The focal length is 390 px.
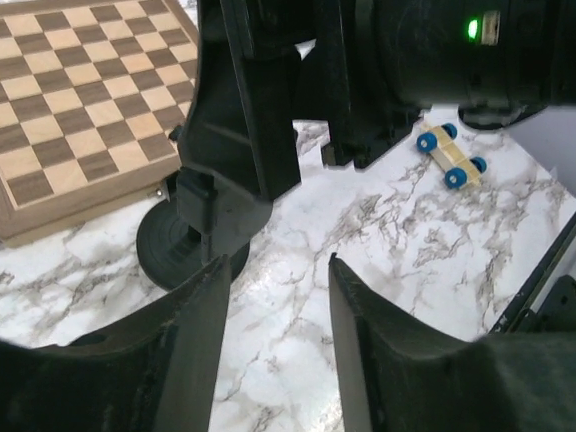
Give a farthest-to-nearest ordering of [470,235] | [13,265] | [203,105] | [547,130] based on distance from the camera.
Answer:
[547,130], [470,235], [13,265], [203,105]

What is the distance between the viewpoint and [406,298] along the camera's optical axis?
44.4 cm

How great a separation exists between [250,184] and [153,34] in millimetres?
426

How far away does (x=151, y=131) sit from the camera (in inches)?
16.79

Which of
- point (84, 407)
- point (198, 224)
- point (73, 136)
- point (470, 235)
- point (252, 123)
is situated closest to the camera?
point (84, 407)

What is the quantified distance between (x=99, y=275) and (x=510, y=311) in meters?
0.47

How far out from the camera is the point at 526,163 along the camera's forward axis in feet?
2.02

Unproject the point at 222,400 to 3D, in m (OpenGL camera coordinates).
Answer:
(-0.058, -0.164, -0.347)

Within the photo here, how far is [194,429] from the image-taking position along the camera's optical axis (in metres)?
0.10

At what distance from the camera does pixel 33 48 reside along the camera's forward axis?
43.5 centimetres

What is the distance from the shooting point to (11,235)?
1.125 ft

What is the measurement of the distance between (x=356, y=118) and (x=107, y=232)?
0.33 m

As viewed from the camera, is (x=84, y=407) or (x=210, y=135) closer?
(x=84, y=407)

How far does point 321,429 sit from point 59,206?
0.32 meters

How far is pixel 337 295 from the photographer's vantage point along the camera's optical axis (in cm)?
12.2

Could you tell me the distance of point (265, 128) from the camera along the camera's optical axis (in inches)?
5.32

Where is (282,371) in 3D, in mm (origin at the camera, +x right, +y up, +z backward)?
(-5, -148, -372)

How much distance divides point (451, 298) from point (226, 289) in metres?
0.39

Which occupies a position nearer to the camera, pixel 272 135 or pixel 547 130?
pixel 272 135

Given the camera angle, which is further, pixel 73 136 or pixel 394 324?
pixel 73 136

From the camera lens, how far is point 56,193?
0.37 m

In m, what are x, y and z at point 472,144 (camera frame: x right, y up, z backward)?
(0.287, 0.111, -0.600)
